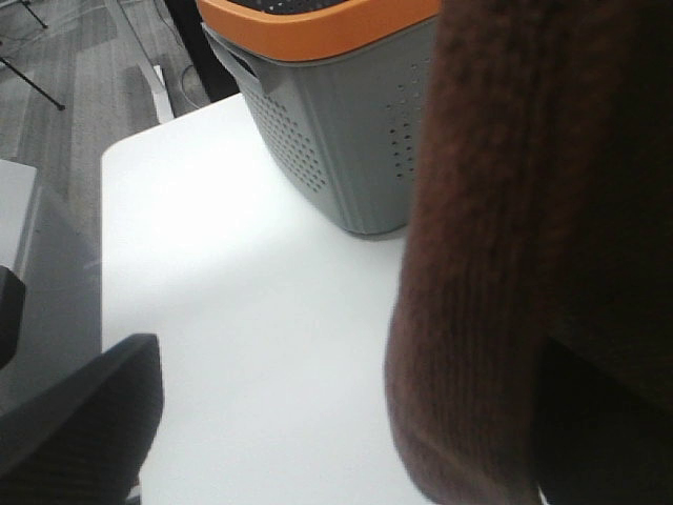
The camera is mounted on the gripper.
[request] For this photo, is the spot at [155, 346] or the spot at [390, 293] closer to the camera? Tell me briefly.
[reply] It's the spot at [155, 346].
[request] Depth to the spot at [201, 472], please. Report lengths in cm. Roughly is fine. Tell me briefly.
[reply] Somewhere near 28 cm.
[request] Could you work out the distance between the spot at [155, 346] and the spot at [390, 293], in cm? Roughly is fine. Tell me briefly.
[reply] The distance is about 21 cm.
